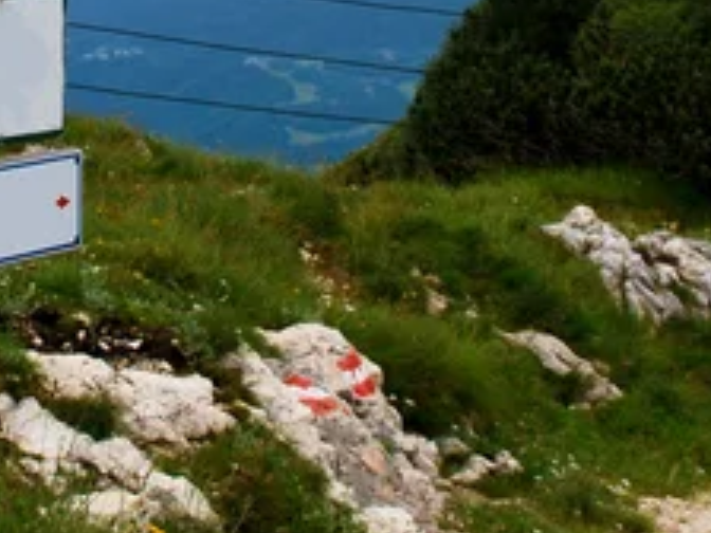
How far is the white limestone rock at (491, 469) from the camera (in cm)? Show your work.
Edge pixels: (451, 479), (517, 458)
Real size ≈ 38.1 cm
Size in the image = √((517 - 451)² + (479 - 458)²) = 69 px
Focal length ≈ 1690 px
Depth = focal length · real size / size in the image = 1690 · 38.1 / 69 = 933.2 cm
